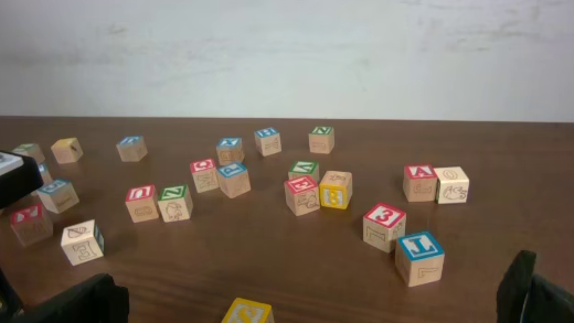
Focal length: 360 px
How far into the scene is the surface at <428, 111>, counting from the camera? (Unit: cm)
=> 59 cm
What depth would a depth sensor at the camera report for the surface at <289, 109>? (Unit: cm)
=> 65 cm
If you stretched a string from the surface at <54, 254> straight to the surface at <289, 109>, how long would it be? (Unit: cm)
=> 42 cm
